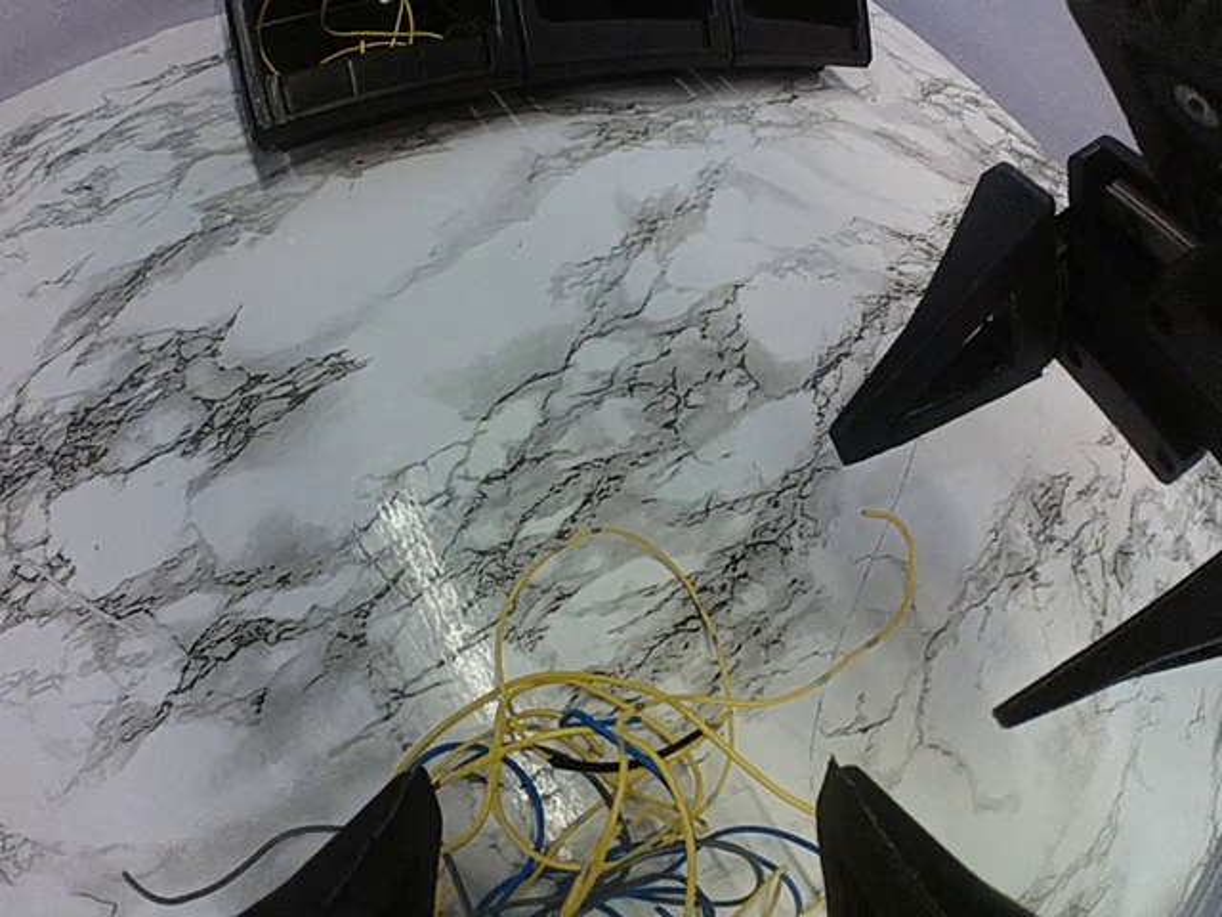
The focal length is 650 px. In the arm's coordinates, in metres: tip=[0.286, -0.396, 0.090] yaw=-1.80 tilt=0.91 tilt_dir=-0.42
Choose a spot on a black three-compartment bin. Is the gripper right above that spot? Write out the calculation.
Black three-compartment bin: pixel (325, 65)
Spot straight below the gripper: (565, 789)
Gap right in the image ≈ -0.115 m
Gap up in the image ≈ 0.245 m
Image right, in the arm's axes = (cos(yaw), sin(yaw)) = (cos(-1.80), sin(-1.80)) = (-0.227, -0.974)
Image up, in the arm's axes = (-sin(yaw), cos(yaw)) = (0.974, -0.227)
Move = gap right × image right + gap up × image up = -0.115 × (-0.227, -0.974) + 0.245 × (0.974, -0.227) = (0.265, 0.056) m
Target = tip + move = (0.286, -0.396) + (0.265, 0.056) = (0.551, -0.340) m
Length of the move = √(0.265² + 0.056²) = 0.271 m
Lined up (within 0.02 m)? 0.271 ≥ 0.02, so no
